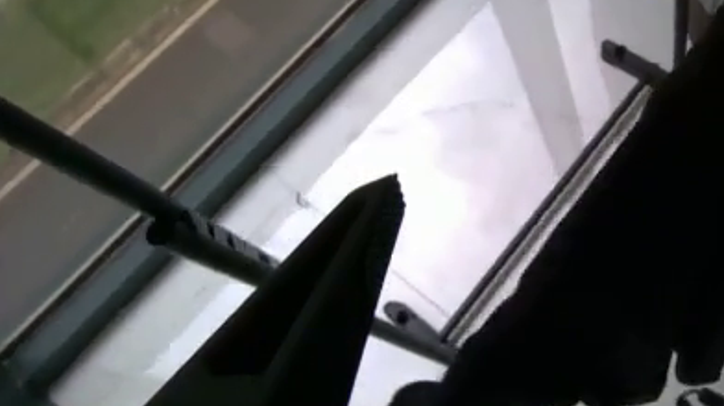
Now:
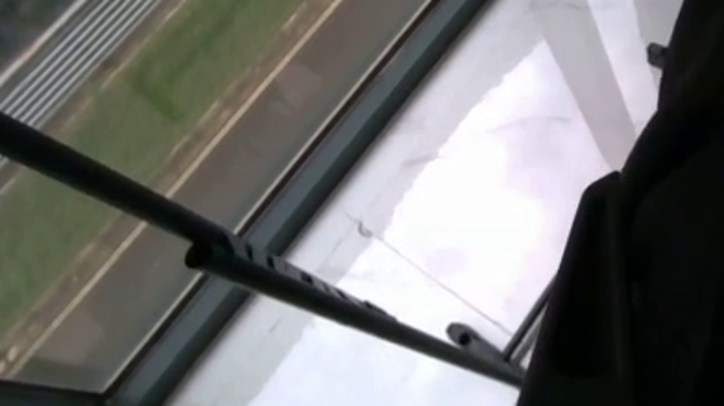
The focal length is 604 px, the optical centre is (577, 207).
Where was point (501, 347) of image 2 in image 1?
[438, 328]
